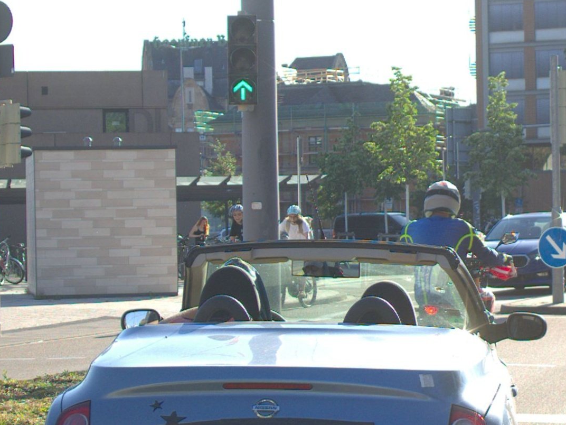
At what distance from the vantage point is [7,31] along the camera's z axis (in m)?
24.8

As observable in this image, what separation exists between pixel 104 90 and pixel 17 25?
157ft

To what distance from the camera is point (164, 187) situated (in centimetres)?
3489

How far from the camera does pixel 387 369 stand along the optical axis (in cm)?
597

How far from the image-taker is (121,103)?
2860 inches

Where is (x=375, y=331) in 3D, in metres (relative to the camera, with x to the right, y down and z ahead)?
(0.35, 0.45, 6.87)

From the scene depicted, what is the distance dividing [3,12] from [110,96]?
157 feet

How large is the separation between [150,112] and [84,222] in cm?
3849

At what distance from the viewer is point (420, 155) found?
5411 centimetres

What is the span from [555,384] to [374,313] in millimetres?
9310

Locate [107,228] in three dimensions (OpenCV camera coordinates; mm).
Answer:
(-3345, 297, 34672)

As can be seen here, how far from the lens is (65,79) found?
237 ft

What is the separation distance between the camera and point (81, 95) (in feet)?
237

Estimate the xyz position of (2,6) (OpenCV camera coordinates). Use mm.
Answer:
(-3834, -2801, 24895)

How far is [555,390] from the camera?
15.5 m

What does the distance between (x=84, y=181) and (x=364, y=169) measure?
37947 millimetres

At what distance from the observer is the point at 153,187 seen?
114 feet
